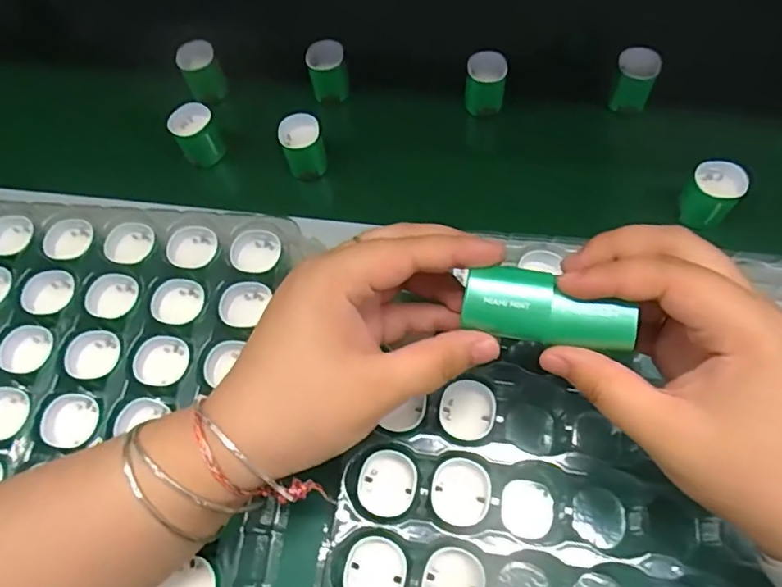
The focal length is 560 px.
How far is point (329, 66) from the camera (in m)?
0.414
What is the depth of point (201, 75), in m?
0.417
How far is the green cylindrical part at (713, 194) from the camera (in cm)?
35.7
